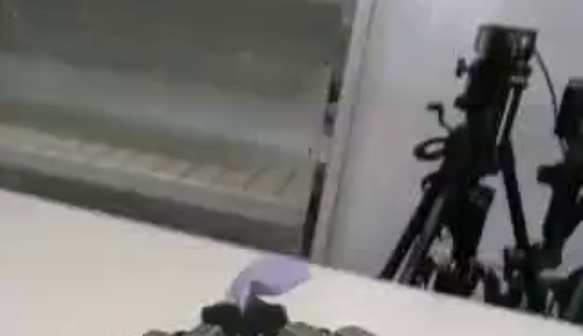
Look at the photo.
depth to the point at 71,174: 1.06 m.
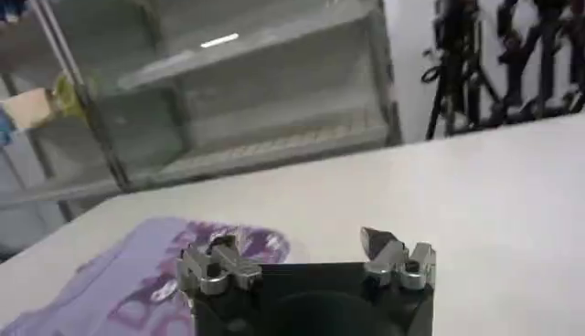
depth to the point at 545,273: 0.24 m.
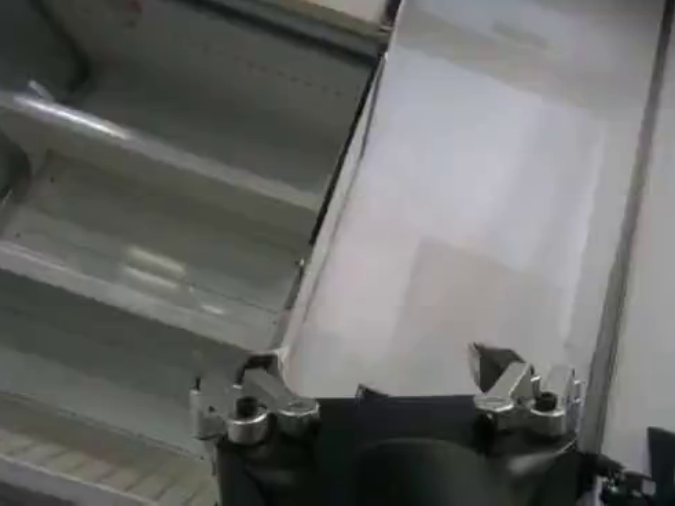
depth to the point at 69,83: 1.50 m.
